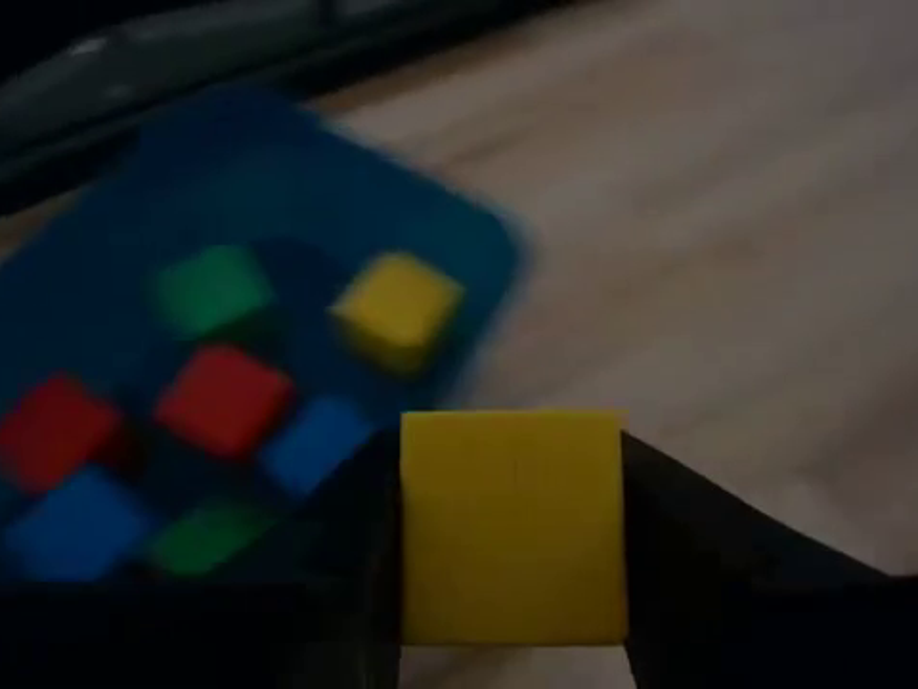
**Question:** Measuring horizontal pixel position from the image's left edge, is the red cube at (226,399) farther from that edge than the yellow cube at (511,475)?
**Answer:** no

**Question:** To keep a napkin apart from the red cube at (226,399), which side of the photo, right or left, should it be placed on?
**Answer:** right

